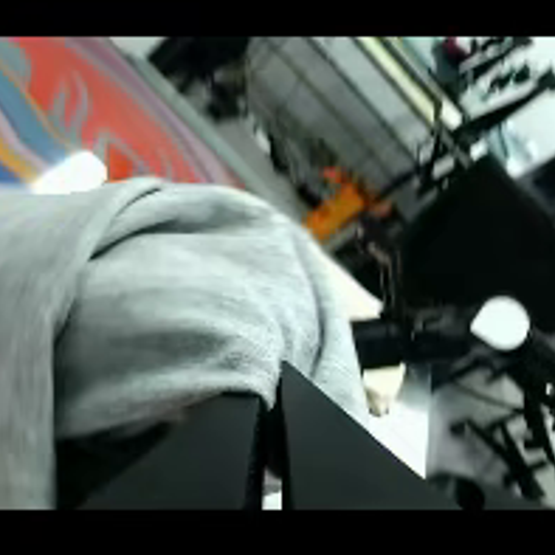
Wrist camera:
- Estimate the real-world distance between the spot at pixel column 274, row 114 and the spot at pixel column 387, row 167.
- About 2.5 ft.
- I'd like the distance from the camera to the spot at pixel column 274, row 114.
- Estimated at 9.6 ft.
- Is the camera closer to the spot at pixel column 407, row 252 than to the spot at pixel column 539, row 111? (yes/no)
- yes
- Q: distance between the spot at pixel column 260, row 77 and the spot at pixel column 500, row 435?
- About 6.3 ft apart.
